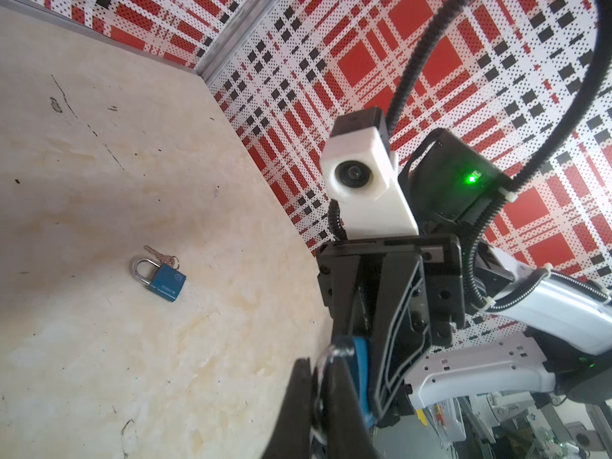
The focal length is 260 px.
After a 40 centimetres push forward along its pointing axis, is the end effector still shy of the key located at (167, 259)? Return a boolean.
false
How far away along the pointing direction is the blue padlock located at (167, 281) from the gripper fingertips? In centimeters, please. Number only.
20.4
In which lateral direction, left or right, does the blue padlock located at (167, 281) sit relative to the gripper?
left
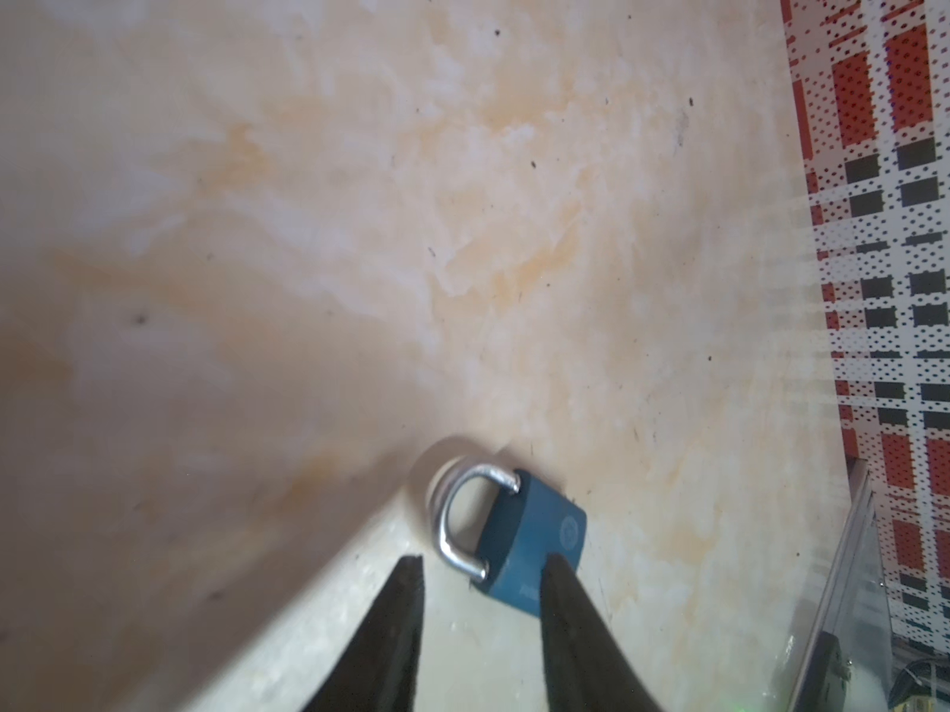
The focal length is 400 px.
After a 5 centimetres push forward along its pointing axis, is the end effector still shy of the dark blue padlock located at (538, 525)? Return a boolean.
false
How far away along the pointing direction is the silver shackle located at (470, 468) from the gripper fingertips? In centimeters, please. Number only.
3.7
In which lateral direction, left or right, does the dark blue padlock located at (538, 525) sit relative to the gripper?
right
